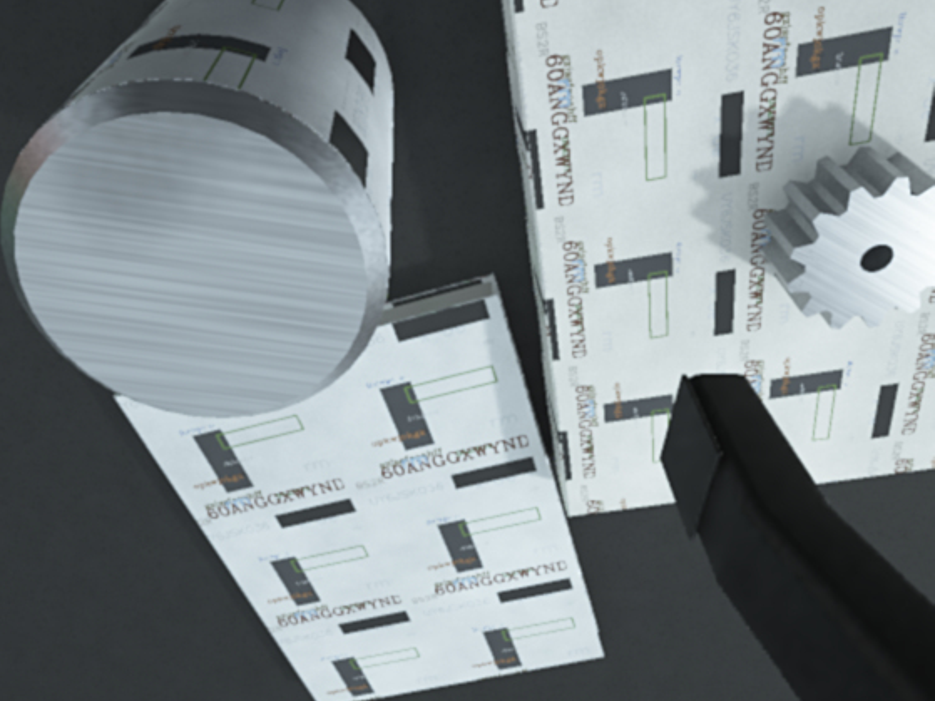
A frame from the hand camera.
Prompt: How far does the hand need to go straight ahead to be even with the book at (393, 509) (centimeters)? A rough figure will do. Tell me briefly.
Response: About 13 cm.

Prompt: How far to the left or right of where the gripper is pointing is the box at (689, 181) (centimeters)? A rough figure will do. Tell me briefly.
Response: Just about 9 cm right.

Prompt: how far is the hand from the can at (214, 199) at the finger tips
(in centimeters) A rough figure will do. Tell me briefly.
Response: Approximately 5 cm.

